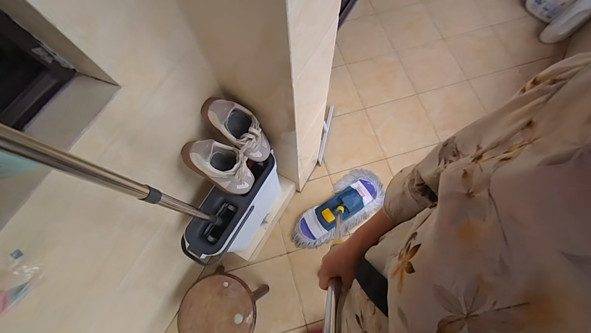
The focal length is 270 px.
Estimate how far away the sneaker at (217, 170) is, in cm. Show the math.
Edges: (185, 143), (250, 189)
Physical size across the view ≈ 20.9 cm
Size in pixels = √((250 − 185)² + (189 − 143)²) = 80 px
Depth = focal length × physical size ÷ size in pixels = 270 × 20.9 ÷ 80 = 70.5 cm
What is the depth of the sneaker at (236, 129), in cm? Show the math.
Edges: (208, 98), (269, 153)
Physical size across the view ≈ 21.4 cm
Size in pixels = √((269 − 208)² + (153 − 98)²) = 82 px
Depth = focal length × physical size ÷ size in pixels = 270 × 21.4 ÷ 82 = 70.5 cm
